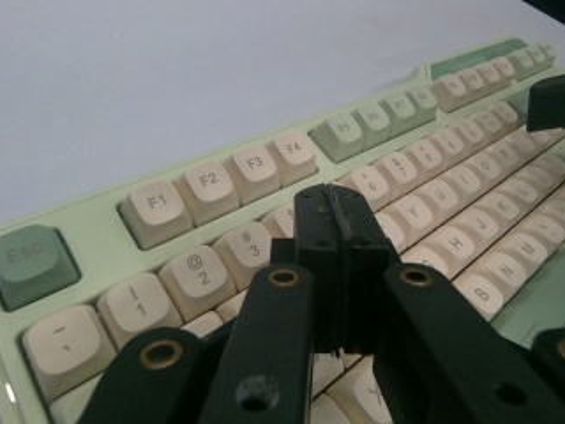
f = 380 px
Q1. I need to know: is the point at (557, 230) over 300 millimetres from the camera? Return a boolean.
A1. false

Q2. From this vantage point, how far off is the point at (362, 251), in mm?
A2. 77 millimetres

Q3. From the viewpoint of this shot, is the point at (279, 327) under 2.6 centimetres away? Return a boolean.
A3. false

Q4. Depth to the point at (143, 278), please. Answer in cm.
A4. 10.7 centimetres

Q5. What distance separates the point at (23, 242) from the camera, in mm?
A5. 103 millimetres

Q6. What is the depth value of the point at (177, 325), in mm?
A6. 110 millimetres

